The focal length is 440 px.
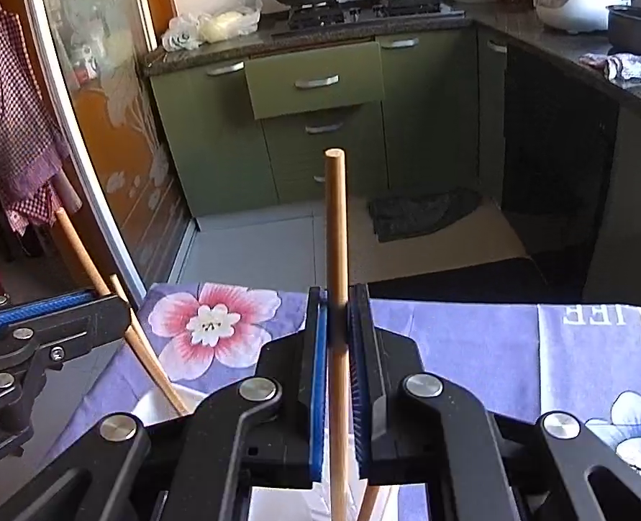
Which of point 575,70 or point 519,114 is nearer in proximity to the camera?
point 575,70

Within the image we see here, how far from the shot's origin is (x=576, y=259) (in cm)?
108.4

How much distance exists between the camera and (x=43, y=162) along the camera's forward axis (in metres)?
1.07

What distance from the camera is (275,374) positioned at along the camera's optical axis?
0.10 metres

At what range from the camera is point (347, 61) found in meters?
1.42

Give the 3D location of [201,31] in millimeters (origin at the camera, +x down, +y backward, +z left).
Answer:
(-936, -1617, 507)

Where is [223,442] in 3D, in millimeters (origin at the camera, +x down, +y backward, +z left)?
(32, -72, 17)

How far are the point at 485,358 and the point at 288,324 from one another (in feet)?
0.70

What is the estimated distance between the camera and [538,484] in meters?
0.07

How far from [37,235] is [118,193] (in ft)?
3.36

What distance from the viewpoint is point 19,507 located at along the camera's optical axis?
0.05 meters

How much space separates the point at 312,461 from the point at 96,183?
1.28 m

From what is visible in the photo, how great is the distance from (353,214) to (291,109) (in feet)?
1.99

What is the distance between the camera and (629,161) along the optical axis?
740 millimetres

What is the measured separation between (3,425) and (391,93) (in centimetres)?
167.7

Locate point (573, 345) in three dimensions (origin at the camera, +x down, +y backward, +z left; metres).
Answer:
(0.093, -0.389, -0.251)

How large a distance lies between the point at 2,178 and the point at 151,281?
2.115 ft

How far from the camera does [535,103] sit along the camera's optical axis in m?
1.12

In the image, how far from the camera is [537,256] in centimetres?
137.4

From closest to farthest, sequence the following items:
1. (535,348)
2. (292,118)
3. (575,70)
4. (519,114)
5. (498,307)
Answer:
(535,348) → (498,307) → (575,70) → (519,114) → (292,118)

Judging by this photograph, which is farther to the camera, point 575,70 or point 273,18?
point 273,18

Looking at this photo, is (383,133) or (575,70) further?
(383,133)

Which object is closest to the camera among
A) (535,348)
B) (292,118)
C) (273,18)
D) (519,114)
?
(535,348)
